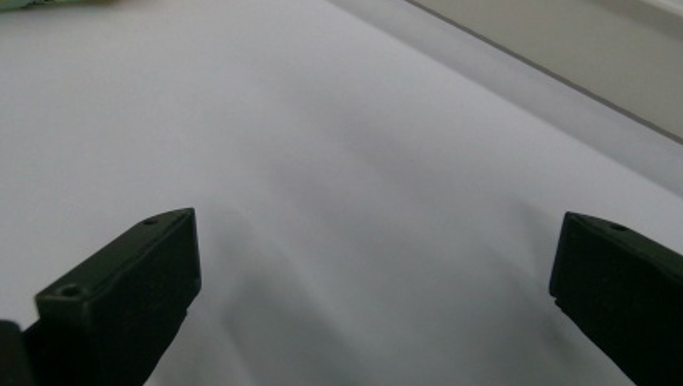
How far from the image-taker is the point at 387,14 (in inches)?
5.91

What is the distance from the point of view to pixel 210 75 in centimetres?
14.0

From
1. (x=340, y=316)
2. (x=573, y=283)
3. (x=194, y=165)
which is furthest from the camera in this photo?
(x=194, y=165)

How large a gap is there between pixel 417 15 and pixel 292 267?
11.4 centimetres

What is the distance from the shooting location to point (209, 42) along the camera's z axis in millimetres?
148

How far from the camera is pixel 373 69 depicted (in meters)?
0.14

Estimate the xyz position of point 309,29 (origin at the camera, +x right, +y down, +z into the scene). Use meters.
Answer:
(-0.013, -0.068, 0.148)

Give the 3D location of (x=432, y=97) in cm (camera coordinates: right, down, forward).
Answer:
(3.3, -3.5, 13.3)

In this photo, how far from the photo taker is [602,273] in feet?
0.24

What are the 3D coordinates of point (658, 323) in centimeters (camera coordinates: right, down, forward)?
(5.6, 2.3, 6.4)

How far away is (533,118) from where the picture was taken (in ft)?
0.42

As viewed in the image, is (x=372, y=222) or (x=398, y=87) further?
(x=398, y=87)

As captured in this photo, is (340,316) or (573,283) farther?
(340,316)

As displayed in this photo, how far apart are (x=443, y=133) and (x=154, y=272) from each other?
100mm

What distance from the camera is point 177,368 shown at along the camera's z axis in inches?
3.89

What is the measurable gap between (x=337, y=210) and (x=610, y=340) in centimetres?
7.4

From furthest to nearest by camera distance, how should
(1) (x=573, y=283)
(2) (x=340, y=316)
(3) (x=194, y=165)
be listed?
(3) (x=194, y=165) > (2) (x=340, y=316) > (1) (x=573, y=283)

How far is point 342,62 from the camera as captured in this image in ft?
0.46

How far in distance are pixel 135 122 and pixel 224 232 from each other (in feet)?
0.19

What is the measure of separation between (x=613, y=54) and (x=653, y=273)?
0.08 meters

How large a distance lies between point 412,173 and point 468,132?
1.03 inches

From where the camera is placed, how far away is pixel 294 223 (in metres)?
0.12

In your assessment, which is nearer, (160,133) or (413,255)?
(413,255)
